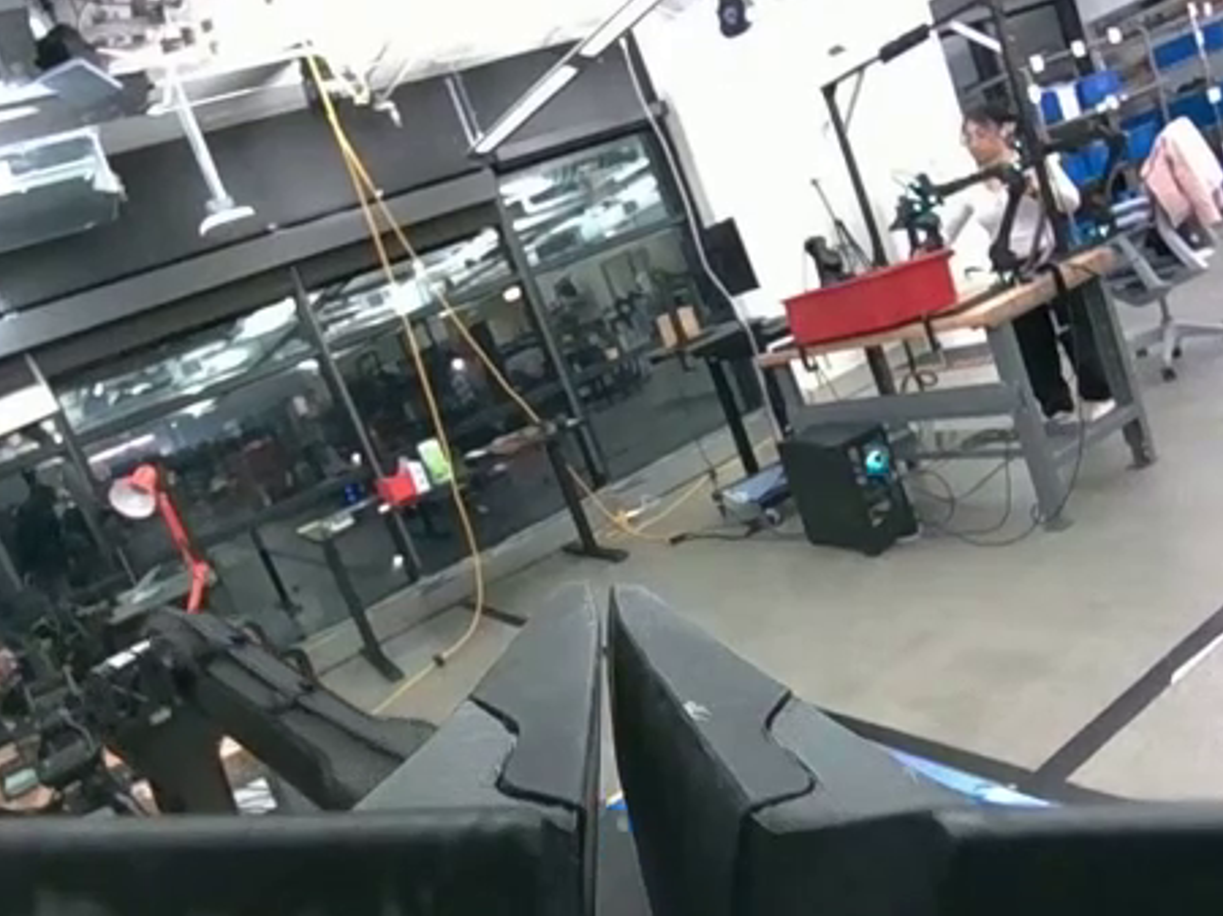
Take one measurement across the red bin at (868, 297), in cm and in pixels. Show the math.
Actual size ≈ 70.7 cm
Edges: (789, 330), (955, 277)
Apparent size = √((955 − 789)² + (330 − 277)²) = 174 px
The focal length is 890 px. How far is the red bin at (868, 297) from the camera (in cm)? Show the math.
Distance = focal length × actual size ÷ apparent size = 890 × 70.7 ÷ 174 = 361.6 cm
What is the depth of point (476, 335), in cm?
530.9
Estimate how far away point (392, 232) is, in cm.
519.4
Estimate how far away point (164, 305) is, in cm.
484.1
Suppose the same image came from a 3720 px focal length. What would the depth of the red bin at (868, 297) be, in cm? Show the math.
Distance = focal length × actual size ÷ apparent size = 3720 × 70.7 ÷ 174 = 1511.5 cm
